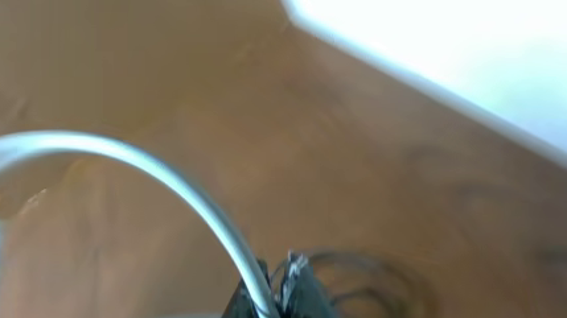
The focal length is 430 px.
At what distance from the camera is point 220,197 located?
673mm

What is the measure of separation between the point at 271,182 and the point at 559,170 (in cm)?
36.2

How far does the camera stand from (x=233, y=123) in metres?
0.79

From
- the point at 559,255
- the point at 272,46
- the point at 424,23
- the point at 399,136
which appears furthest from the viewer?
the point at 272,46

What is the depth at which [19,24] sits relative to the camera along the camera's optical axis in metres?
0.76

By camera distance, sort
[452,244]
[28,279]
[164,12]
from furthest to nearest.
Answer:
[164,12]
[28,279]
[452,244]

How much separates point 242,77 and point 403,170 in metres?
0.45

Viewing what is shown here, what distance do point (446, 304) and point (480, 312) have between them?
31mm

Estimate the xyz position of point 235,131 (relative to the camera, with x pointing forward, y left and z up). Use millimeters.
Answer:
(773, 87, 51)

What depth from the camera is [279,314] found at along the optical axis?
0.07 metres

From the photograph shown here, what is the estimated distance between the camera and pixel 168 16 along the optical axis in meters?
0.85

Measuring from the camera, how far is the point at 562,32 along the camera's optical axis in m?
0.38

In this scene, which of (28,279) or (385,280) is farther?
(28,279)

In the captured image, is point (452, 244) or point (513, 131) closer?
point (452, 244)

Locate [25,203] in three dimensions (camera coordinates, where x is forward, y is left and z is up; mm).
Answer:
(942, 580, -101)

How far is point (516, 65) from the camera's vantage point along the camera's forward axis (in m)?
0.46

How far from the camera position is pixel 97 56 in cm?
84.1

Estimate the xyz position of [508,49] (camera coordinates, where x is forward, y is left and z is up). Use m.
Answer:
(0.455, -0.237, 0.116)

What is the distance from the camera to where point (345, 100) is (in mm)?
698

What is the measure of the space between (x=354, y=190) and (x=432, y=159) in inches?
4.17

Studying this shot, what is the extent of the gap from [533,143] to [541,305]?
194mm

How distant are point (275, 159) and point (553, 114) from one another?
37.2 cm

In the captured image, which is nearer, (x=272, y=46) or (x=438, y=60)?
(x=438, y=60)
